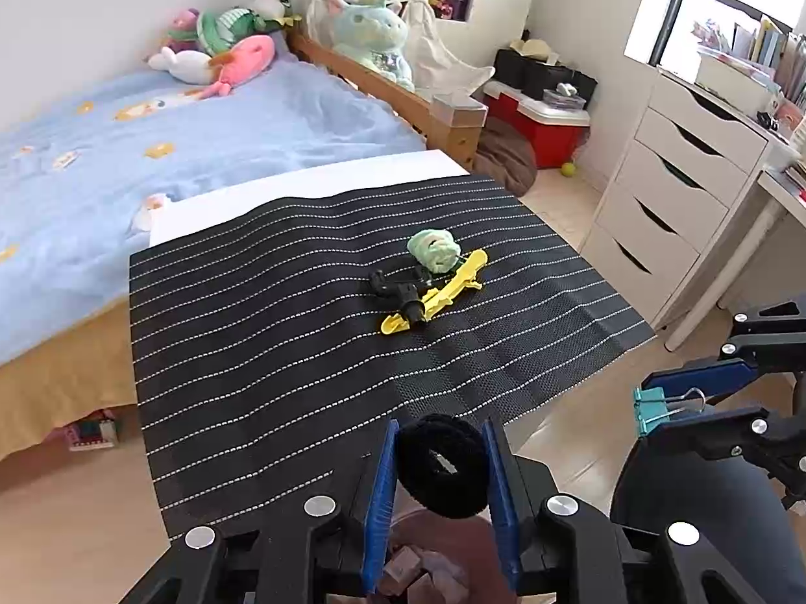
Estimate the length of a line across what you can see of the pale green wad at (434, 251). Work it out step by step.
Actual span ~ 3.5 cm
Opposite edges: (420, 264), (452, 237)
Span in the image = sqrt((452 - 420)**2 + (264 - 237)**2) = 42 px
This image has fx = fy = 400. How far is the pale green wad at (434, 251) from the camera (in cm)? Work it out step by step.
Depth = focal length * actual span / span in the image = 400 * 3.5 / 42 = 33.3 cm
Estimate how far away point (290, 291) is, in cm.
30.0
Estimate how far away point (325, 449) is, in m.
0.226
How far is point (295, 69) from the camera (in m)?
0.879
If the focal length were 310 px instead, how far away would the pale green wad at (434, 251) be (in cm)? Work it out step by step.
Depth = focal length * actual span / span in the image = 310 * 3.5 / 42 = 25.8 cm
